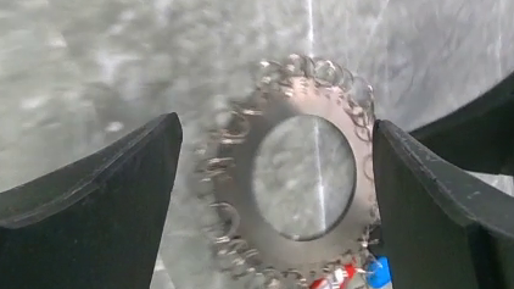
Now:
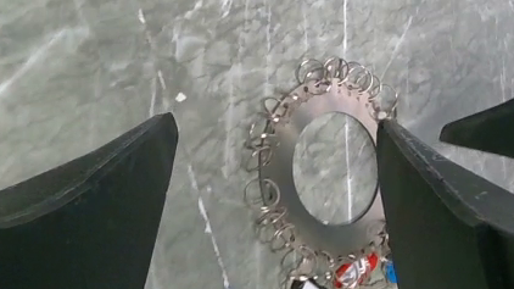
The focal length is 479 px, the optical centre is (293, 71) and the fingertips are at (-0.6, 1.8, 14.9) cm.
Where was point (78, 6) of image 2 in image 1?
out of view
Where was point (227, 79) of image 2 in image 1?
[169, 97]
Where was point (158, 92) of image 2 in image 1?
[88, 124]
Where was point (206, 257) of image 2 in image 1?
out of view
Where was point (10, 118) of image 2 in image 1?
out of view
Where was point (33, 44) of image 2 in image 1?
out of view
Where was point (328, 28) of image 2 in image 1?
[289, 20]
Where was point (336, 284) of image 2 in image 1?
out of view
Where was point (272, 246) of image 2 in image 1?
[235, 272]
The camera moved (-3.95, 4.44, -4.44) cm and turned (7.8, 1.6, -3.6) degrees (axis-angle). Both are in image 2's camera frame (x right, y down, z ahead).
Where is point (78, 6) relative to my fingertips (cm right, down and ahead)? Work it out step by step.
Same point in image 1: out of view, so can't triangulate
Depth ≈ 27.9 cm
Right of the camera = (x - centre x) * depth / focal length = (78 - 293) * 27.9 / 479 = -12.5 cm
Down from the camera = (y - centre y) * depth / focal length = (6 - 71) * 27.9 / 479 = -3.8 cm
From the fingertips = (right, down, depth) - fingertips = (-12.5, -3.8, 27.9) - (-0.6, 1.8, 14.9) = (-11.9, -5.6, 13.0) cm
Is that point where the fingertips would close? no
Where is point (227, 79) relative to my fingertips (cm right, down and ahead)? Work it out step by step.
Same point in image 1: (169, 97)
Lens distortion: small
Without the rotation = (169, 97) rotated by (-7.8, -1.6, 3.6) degrees = (149, 155)
Disparity in x = 149 - 227 = -78 px
Pixels from centre = 149 - 293 = -144 px
Depth = (focal length * move right - pixels from centre * move ahead) / disparity = (479 * (-3.95) - (-144) * (-4.44)) / (-78) = (-1892.05 - 639.36) / (-78) = -2531.41 / (-78) = 32.5 cm
Right of the camera = (x - centre x) * depth / focal length = (227 - 293) * 32.5 / 479 = -4.5 cm
Down from the camera = (y - centre y) * depth / focal length = (79 - 71) * 32.5 / 479 = 0.5 cm
From the fingertips = (right, down, depth) - fingertips = (-4.5, 0.5, 32.5) - (-0.6, 1.8, 14.9) = (-3.9, -1.3, 17.6) cm
Is that point where the fingertips would close? no
